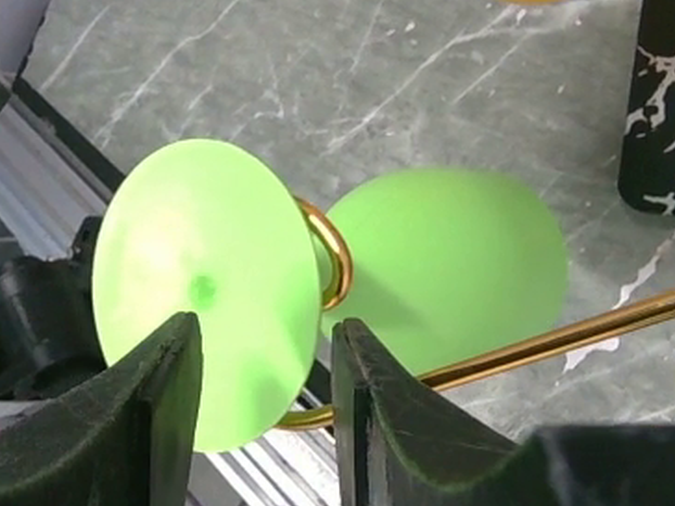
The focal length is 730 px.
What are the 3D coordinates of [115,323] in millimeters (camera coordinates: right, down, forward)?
(-59, 19, 189)

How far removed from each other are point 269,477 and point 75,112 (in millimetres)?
336

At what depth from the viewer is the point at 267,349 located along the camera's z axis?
163mm

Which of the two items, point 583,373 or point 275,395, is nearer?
point 275,395

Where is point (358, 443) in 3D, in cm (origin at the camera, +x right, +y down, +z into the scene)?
(0.3, 2.9, 11.0)

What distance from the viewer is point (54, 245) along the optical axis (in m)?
0.602

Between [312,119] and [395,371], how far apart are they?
0.386 metres

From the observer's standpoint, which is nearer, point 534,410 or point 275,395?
point 275,395

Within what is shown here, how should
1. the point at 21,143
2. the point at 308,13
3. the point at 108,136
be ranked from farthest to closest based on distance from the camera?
1. the point at 21,143
2. the point at 108,136
3. the point at 308,13

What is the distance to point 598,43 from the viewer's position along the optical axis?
0.392 metres

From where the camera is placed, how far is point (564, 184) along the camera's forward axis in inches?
15.90

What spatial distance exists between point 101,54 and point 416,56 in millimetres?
278

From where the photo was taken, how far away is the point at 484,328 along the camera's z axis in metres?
0.250

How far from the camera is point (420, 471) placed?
68 millimetres

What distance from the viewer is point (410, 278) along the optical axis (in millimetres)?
231

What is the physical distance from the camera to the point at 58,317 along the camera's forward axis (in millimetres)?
433

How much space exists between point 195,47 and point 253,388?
0.414 m

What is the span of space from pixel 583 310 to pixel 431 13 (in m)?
0.193

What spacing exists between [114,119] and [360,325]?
48.8 centimetres

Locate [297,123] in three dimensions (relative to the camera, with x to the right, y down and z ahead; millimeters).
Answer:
(-27, -87, 487)

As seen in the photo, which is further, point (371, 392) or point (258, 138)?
point (258, 138)

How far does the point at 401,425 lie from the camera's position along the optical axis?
88mm

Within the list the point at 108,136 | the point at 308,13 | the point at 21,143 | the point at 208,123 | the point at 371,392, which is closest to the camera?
the point at 371,392
